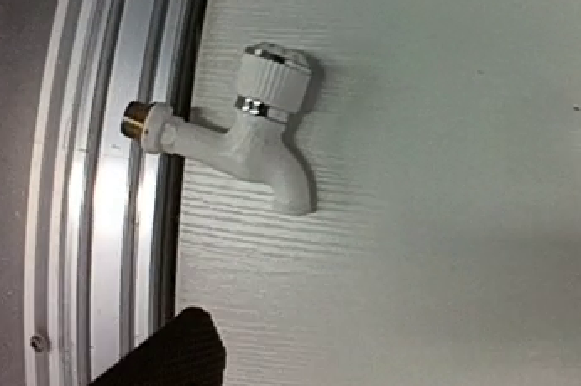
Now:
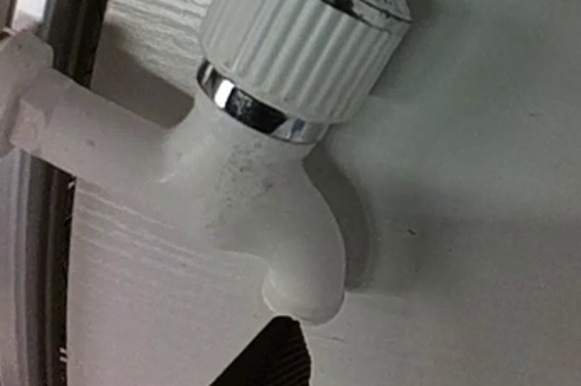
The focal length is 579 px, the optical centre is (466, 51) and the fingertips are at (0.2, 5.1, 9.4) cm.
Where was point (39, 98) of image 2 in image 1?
[173, 123]
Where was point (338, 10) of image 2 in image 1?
[284, 65]
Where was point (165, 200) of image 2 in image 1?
[225, 161]
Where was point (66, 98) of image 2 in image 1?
[183, 123]
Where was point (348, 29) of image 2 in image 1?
[289, 73]
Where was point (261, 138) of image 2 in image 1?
[262, 119]
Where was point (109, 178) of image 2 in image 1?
[201, 154]
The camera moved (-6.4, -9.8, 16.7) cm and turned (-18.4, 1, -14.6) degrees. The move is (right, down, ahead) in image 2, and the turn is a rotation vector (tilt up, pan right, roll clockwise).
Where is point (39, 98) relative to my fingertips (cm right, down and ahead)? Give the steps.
In image 1: (173, 123)
Lens distortion: noticeable, but triangulation still works here
Without the rotation = (173, 123) rotated by (18.4, -1, 14.6) degrees = (165, -145)
Parallax in y = -145 − 98 = -243 px
Pixels from centre = -145 − 51 = -196 px
Depth = (focal length × move down − pixels from centre × move ahead) / parallax = (579 × (-9.8) − (-196) × 16.7) / (-243) = (-5674.2 − (-3273.2)) / (-243) = -2401 / (-243) = 9.9 cm
Right of the camera ≈ -9.0 cm
Down from the camera ≈ 1.0 cm
From the fingertips = (right, down, depth) − fingertips = (-9.0, 1.0, 9.9) − (0.2, 5.1, 9.4) = (-9.2, -4.1, 0.5) cm
Between the fingers? no
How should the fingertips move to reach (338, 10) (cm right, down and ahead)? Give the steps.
In image 1: (284, 65)
Lens distortion: small
Without the rotation = (284, 65) rotated by (18.4, -1, 14.6) degrees = (289, -177)
Parallax in y = -177 − 10 = -187 px
Pixels from centre = -177 − 51 = -228 px
Depth = (focal length × move down − pixels from centre × move ahead) / parallax = (579 × (-9.8) − (-228) × 16.7) / (-187) = (-5674.2 − (-3807.6)) / (-187) = -1866.6 / (-187) = 10.0 cm
Right of the camera = (x − centre x) × depth / focal length = (338 − 466) × 10.0 / 579 = -2.2 cm
Down from the camera = (y − centre y) × depth / focal length = (10 − 51) × 10.0 / 579 = -0.7 cm
From the fingertips = (right, down, depth) − fingertips = (-2.2, -0.7, 10.0) − (0.2, 5.1, 9.4) = (-2.4, -5.8, 0.6) cm
Between the fingers? no
